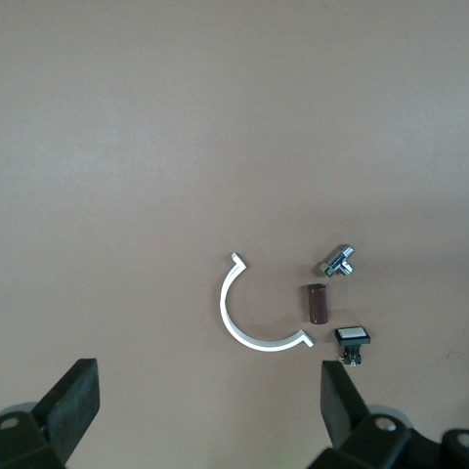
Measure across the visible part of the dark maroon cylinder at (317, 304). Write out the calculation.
Real span ≈ 6.5 cm
Edge pixels: (316, 283), (319, 323)
Apparent span = √((319 - 316)² + (323 - 283)²) = 40 px
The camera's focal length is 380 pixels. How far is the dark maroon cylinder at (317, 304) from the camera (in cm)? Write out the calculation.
Depth = focal length × real span / apparent span = 380 × 6.5 / 40 = 61.8 cm
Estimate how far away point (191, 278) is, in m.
0.627
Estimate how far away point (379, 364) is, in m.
0.652
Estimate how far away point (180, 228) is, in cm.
61.4
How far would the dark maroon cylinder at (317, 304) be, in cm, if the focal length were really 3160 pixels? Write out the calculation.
Depth = focal length × real span / apparent span = 3160 × 6.5 / 40 = 513.5 cm
